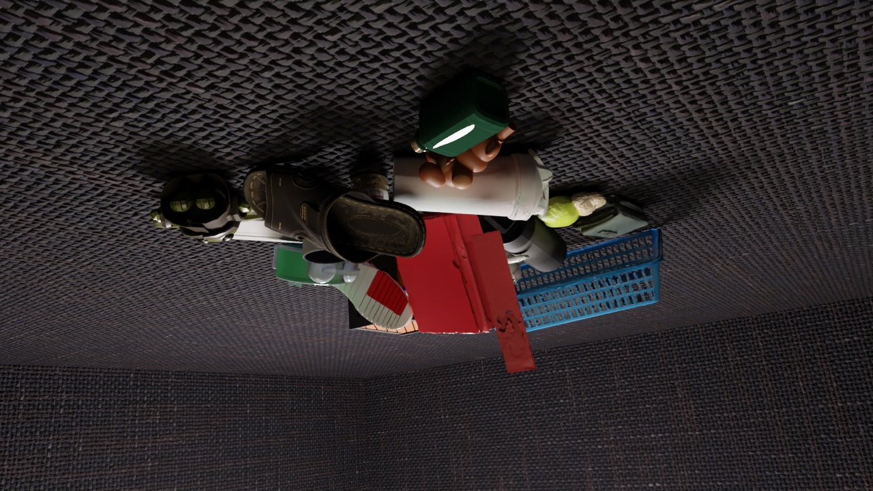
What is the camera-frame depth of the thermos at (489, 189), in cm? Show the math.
Opposite edges: (392, 187), (549, 187)
Actual size across the line of sight ≈ 21.9 cm
Size in the image = 549 - 392 = 157 px
Focal length ≈ 630 px
Depth = focal length · actual size / size in the image = 630 · 21.9 / 157 = 87.9 cm
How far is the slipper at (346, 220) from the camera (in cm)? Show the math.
Opposite edges: (243, 193), (423, 248)
Actual size across the line of sight ≈ 25.3 cm
Size in the image = √((423 - 243)² + (248 - 193)²) = 188 px
Depth = focal length · actual size / size in the image = 630 · 25.3 / 188 = 84.8 cm
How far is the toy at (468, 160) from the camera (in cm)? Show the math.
Opposite edges: (422, 165), (513, 132)
Actual size across the line of sight ≈ 12.1 cm
Size in the image = √((513 - 422)² + (165 - 132)²) = 97 px
Depth = focal length · actual size / size in the image = 630 · 12.1 / 97 = 78.6 cm
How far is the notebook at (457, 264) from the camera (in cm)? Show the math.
Opposite edges: (398, 263), (504, 263)
Actual size across the line of sight ≈ 21.0 cm
Size in the image = 504 - 398 = 106 px
Depth = focal length · actual size / size in the image = 630 · 21.0 / 106 = 124.8 cm
